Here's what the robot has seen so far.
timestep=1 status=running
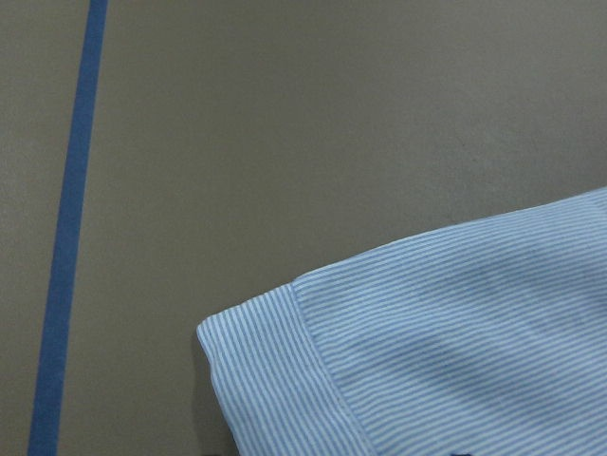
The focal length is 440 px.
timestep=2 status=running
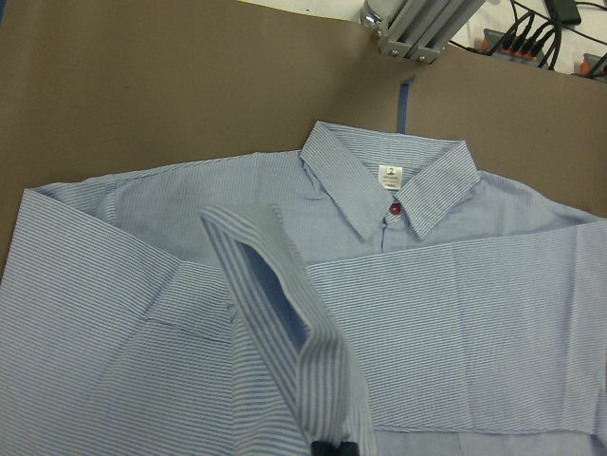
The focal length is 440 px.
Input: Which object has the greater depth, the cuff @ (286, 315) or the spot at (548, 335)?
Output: The spot at (548, 335)
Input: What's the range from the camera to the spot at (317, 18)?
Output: Around 471 millimeters
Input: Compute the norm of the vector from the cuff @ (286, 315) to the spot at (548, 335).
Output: Around 394 millimeters
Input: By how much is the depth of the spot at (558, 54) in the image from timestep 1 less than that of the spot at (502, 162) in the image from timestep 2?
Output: 207 millimeters
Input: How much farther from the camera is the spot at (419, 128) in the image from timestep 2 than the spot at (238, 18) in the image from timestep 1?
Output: 211 millimeters
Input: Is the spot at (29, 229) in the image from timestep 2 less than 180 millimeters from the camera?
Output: No
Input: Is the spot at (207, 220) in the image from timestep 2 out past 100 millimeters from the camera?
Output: Yes
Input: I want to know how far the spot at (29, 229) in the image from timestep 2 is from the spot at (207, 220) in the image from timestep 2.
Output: Around 265 millimeters
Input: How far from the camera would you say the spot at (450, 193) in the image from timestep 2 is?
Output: Around 458 millimeters
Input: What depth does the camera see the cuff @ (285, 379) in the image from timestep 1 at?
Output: Around 168 millimeters
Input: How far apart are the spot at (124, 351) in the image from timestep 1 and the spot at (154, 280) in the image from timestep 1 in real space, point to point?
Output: Around 31 millimeters
